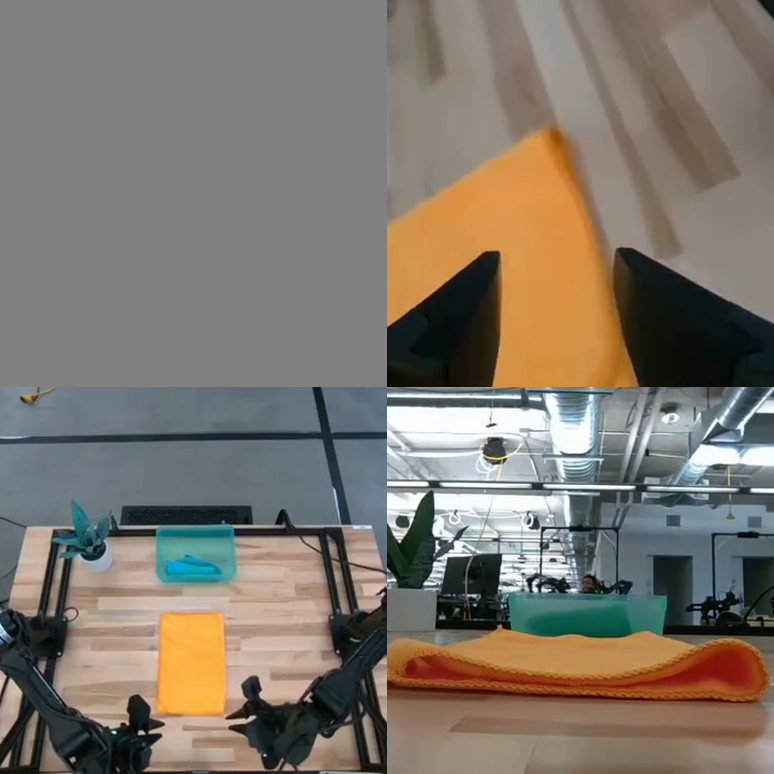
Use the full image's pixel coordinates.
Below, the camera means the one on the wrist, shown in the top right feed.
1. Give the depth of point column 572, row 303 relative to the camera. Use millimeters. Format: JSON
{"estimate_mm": 267}
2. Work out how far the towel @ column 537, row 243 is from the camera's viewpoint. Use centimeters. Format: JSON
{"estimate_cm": 29.4}
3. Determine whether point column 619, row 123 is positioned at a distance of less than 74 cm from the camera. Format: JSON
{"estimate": true}
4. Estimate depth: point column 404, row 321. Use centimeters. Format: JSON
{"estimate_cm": 6.6}
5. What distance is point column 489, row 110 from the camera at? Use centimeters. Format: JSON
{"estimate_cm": 36.6}
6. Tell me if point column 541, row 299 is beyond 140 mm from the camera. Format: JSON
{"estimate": true}
